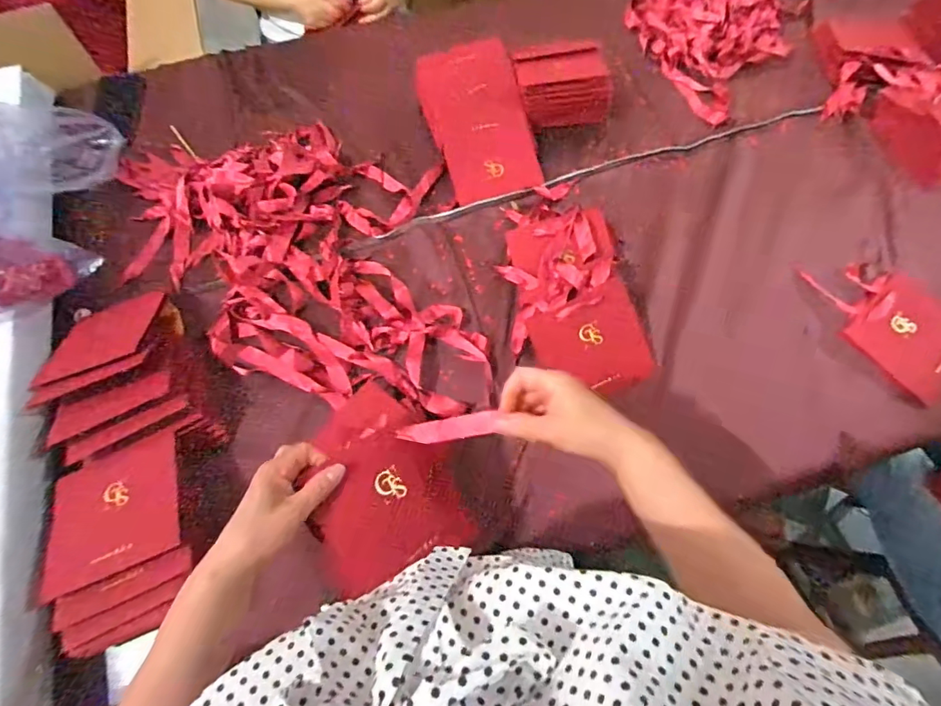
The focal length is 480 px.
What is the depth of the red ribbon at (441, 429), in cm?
47.3
